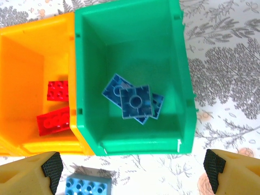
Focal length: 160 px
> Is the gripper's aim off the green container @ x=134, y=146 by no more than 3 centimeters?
no
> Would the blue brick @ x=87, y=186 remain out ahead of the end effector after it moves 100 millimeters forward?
no
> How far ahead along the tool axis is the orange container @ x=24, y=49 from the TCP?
approx. 18.4 centimeters
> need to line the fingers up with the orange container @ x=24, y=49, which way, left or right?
left
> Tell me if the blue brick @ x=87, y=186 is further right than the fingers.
no
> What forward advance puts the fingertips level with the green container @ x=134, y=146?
approx. 7.9 centimeters
